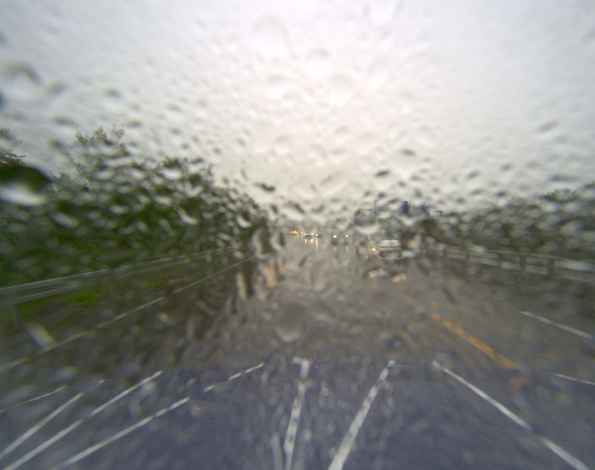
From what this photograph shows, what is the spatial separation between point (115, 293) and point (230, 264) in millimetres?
7039

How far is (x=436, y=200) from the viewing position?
214ft

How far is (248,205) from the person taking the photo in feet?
105

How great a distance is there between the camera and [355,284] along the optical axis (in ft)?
25.4

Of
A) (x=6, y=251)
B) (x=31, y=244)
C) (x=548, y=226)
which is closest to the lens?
(x=6, y=251)

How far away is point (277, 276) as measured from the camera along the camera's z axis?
959 centimetres

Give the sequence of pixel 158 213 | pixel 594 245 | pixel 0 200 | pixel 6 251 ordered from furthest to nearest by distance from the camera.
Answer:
pixel 158 213, pixel 594 245, pixel 0 200, pixel 6 251

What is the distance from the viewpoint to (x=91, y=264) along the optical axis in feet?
30.8

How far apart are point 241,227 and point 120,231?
22484 millimetres

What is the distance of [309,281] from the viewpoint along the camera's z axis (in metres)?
8.54

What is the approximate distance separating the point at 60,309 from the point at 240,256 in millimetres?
10924

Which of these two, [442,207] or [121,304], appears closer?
[121,304]

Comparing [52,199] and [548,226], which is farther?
[548,226]

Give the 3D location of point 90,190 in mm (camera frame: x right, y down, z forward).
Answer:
(-9555, -2052, 11998)

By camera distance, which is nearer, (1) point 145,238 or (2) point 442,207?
(1) point 145,238

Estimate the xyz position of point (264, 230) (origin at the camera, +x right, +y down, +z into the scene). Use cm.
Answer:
(-643, -93, 4939)

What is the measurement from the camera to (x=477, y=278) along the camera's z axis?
300 inches

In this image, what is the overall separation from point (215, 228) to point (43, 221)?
14.4 metres

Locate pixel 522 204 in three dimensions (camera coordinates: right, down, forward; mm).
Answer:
(41656, -5636, 43835)

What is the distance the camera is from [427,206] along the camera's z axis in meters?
66.4

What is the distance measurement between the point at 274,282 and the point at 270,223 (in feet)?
200

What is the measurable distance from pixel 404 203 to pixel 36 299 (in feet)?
233

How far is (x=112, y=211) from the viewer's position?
1123 centimetres
